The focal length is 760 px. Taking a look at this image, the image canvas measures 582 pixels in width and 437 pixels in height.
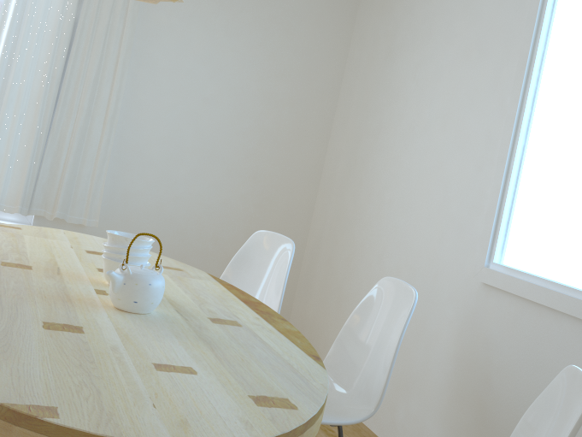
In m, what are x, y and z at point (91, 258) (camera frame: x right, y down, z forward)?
(-0.71, 0.14, 2.74)

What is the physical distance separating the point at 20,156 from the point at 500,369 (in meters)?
2.75

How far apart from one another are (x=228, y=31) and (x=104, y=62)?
2.60 feet

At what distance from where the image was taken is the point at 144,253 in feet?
7.70

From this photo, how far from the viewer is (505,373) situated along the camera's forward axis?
305 cm

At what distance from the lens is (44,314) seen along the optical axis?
6.10ft

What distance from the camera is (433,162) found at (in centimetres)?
377

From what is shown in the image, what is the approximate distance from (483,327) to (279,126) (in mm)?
2117

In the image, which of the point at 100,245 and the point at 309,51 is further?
the point at 309,51

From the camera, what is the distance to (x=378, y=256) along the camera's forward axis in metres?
4.13

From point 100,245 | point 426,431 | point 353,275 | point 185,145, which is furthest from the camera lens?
point 185,145

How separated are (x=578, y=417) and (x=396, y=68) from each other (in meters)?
3.01

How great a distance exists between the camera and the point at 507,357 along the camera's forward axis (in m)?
3.05

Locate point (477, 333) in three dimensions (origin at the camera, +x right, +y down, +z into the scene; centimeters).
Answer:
(79, 48, 325)

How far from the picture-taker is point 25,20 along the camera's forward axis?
13.5 ft

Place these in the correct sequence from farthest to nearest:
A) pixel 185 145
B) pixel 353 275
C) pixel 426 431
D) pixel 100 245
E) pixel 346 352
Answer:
pixel 185 145 > pixel 353 275 > pixel 426 431 > pixel 100 245 > pixel 346 352

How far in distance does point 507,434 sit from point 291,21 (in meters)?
2.86

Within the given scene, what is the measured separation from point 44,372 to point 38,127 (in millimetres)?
2999

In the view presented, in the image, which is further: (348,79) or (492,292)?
(348,79)

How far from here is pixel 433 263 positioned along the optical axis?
143 inches

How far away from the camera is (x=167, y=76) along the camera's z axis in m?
4.53

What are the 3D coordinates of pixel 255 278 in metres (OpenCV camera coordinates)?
(-0.16, 0.26, 3.36)
